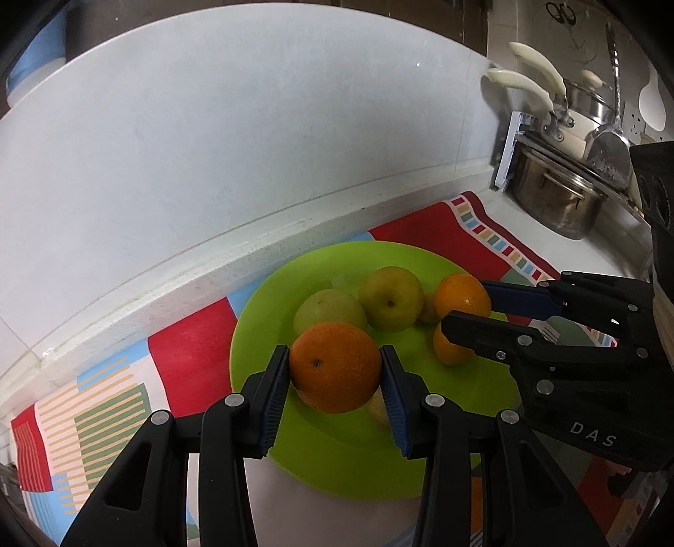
Of the pair the green plate at (342, 455) and the large orange at (335, 361), the one farther out is the green plate.
Measured across, the large orange at (335, 361) comes to 0.038 metres.
